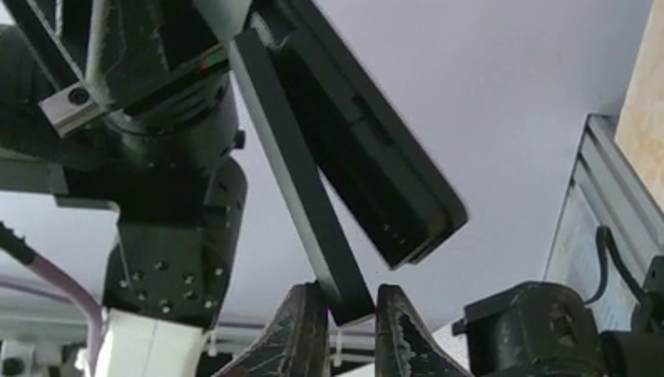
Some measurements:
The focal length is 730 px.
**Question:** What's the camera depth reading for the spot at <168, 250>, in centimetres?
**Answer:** approx. 32.7 centimetres

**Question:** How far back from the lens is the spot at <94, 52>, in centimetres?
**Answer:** approx. 18.1 centimetres

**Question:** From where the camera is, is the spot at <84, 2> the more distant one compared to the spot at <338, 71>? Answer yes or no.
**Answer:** yes

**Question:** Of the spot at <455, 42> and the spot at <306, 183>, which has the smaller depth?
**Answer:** the spot at <306, 183>

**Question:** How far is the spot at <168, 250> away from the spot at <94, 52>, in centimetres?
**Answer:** approx. 15.8 centimetres

